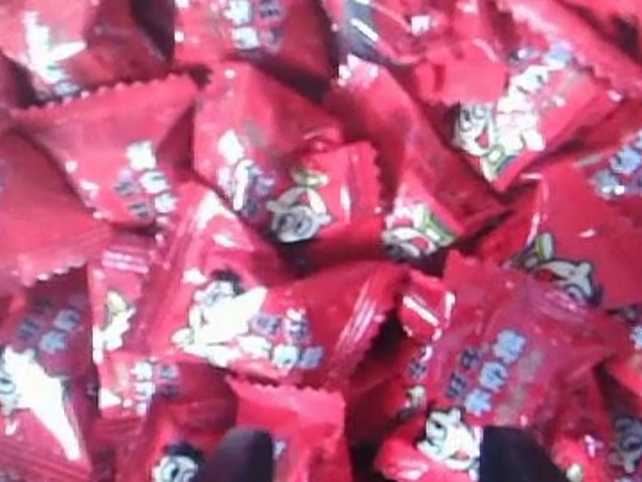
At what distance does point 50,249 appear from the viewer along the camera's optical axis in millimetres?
154

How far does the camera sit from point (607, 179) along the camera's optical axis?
0.134 meters

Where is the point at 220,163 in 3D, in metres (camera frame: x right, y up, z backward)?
(-0.016, 0.013, -0.144)

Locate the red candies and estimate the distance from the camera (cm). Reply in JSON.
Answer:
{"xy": [296, 206], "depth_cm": 14.5}

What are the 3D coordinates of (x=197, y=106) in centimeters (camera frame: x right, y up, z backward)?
(-2.0, 2.2, -14.8)

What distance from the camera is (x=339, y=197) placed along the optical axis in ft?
0.460

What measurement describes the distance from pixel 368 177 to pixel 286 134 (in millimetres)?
15

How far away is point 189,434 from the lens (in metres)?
0.159

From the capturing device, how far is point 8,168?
0.150m

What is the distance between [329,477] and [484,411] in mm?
29

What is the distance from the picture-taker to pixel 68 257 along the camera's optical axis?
0.155 m

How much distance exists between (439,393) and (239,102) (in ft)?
0.184

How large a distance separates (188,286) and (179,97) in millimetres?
31

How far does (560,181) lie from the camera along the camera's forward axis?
0.133 metres

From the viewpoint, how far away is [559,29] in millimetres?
131
